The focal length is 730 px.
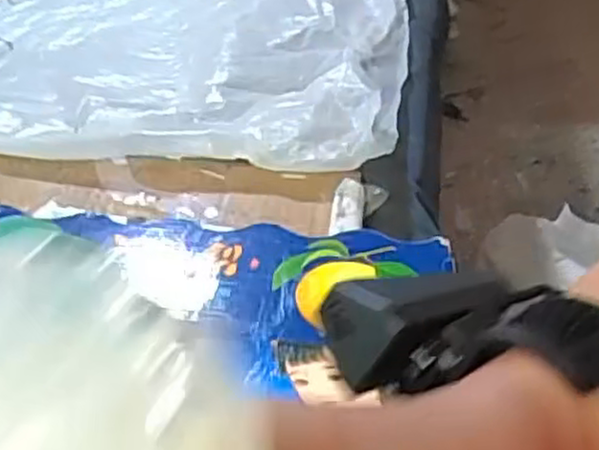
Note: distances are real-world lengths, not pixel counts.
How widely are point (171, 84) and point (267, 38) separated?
103 mm

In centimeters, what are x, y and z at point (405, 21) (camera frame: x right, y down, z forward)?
(10.2, -19.5, 70.7)

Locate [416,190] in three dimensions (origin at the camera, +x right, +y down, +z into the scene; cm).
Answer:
(8.1, -2.4, 50.8)

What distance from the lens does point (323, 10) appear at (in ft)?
2.287

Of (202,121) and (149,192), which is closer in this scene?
(149,192)

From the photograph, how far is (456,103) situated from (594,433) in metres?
1.863

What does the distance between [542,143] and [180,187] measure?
1.434m

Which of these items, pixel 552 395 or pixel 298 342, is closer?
pixel 552 395

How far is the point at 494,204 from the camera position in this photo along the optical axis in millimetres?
1606

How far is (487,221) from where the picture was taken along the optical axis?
1582 millimetres

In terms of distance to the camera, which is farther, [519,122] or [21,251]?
[519,122]

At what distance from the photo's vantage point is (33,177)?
51.3cm

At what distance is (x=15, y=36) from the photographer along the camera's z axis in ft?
2.426

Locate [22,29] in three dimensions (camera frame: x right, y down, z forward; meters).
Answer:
(-0.285, -0.201, 0.748)

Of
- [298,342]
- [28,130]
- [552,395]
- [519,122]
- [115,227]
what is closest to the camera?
[552,395]

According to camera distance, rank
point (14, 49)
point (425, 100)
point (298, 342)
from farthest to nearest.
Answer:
point (14, 49) → point (425, 100) → point (298, 342)

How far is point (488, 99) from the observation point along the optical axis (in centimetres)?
196.0

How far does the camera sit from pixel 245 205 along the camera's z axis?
1.564ft

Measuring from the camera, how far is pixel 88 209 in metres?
0.483

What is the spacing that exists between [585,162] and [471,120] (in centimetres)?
29.5

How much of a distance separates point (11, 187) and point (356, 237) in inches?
9.72

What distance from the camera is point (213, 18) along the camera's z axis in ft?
2.301

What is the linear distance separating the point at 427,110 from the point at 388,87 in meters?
0.050
